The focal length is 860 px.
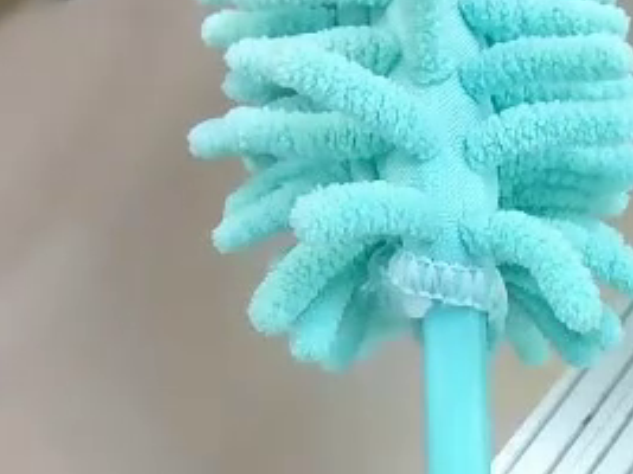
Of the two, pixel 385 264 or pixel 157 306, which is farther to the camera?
pixel 157 306

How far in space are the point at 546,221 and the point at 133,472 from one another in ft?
1.285

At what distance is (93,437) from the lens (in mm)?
473

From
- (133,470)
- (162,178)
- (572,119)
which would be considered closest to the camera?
(572,119)

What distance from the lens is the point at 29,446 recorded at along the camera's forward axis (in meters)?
0.468

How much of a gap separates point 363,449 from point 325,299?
0.381 metres

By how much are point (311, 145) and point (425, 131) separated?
1.7 centimetres

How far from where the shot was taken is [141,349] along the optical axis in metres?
0.489

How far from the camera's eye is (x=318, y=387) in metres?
0.495

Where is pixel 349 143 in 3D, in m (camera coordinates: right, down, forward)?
(0.005, -0.013, 0.122)

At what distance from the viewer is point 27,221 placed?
501mm

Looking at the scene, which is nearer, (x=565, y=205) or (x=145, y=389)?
(x=565, y=205)

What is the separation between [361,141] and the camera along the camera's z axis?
122mm

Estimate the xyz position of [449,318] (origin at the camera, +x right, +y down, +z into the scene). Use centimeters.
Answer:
(1.9, 1.2, 12.3)

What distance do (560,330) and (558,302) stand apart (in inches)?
0.45

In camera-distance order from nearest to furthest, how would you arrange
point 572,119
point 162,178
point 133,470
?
point 572,119 < point 133,470 < point 162,178

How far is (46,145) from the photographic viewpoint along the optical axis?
515 mm

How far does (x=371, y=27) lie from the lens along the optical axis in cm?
12.5

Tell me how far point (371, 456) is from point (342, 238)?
0.393 metres

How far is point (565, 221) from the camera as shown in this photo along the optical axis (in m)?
0.130

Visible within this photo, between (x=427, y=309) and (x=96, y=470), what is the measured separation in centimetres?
39.3

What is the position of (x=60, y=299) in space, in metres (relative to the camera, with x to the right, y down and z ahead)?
(-0.151, 0.034, 0.492)

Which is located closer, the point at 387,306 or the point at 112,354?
the point at 387,306
